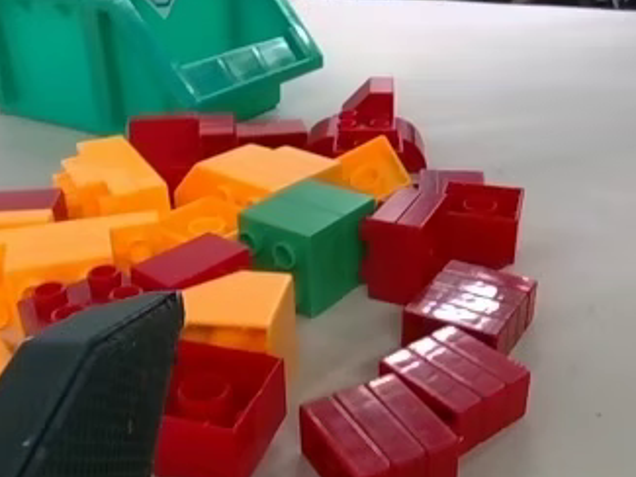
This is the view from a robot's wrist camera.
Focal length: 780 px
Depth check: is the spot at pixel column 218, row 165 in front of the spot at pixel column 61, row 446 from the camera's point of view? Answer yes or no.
no
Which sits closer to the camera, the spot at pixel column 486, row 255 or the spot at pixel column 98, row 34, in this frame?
spot at pixel column 486, row 255
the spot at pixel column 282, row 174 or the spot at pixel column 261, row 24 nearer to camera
spot at pixel column 282, row 174
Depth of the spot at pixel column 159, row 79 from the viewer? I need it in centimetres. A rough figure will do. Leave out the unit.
39
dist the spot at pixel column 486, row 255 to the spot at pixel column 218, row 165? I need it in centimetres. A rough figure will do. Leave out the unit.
10
